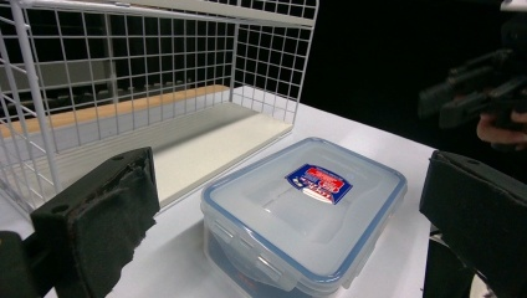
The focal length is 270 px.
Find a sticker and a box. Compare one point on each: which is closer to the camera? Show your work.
Sticker: pixel (312, 179), depth: about 25.6 cm
Box: pixel (297, 211), depth: about 21.2 cm
Depths: 21.2 < 25.6
Closer to the camera: box
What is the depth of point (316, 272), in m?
0.165
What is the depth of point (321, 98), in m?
0.828
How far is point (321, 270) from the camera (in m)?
0.167
